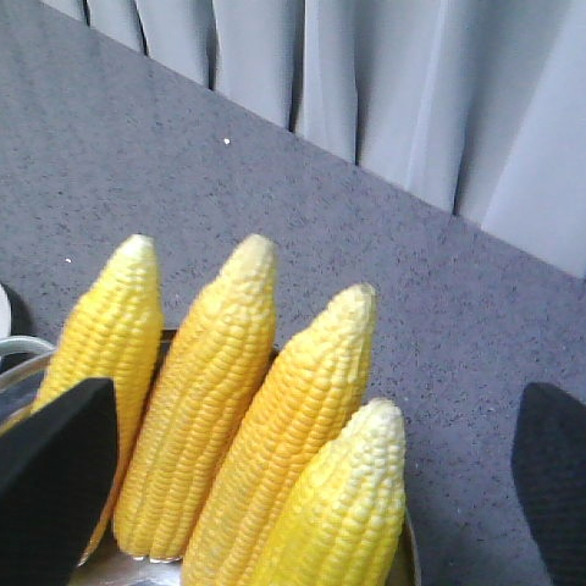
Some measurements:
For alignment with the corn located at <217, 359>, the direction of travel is left.
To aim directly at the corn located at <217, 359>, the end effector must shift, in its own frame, down.
